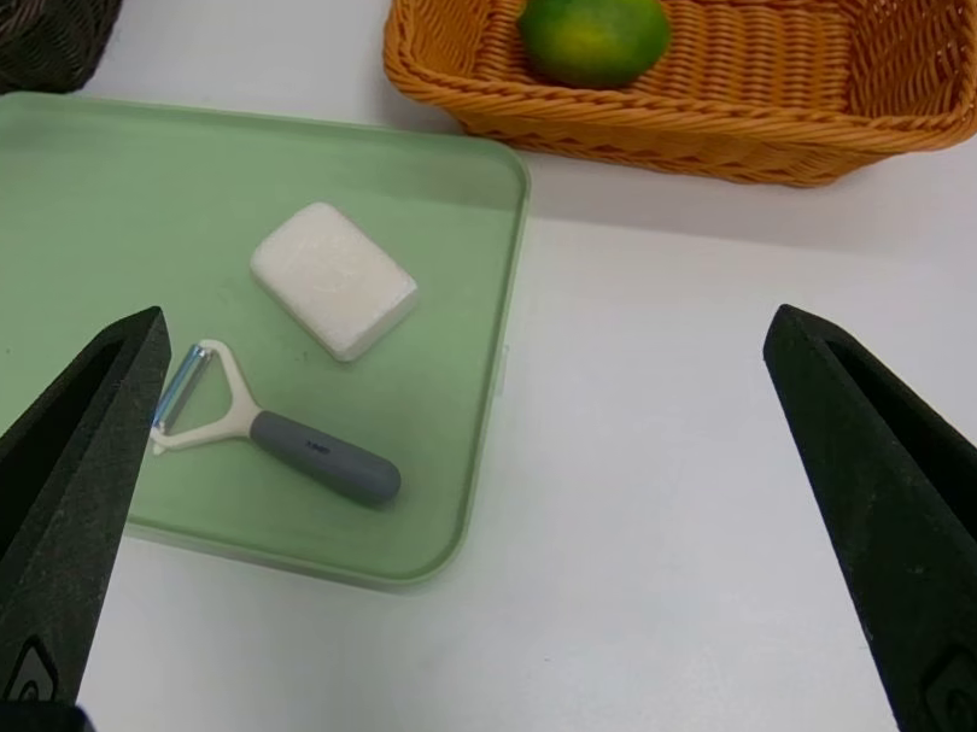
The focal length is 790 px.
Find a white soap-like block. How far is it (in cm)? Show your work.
Location: (345, 290)
Opposite edges: (295, 318), (371, 241)
Size in pixels = sqrt((371 - 295)^2 + (318 - 241)^2) = 108 px
Actual size ≈ 6.1 cm
Depth = focal length * actual size / size in pixels = 790 * 6.1 / 108 = 44.6 cm
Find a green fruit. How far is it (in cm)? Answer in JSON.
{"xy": [591, 21], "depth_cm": 42.4}
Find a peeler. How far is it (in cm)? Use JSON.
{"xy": [334, 461], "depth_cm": 39.9}
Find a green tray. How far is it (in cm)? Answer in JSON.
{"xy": [109, 205], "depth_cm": 50.3}
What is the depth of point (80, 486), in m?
0.086
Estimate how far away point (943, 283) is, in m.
0.426
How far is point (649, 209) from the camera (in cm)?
46.0
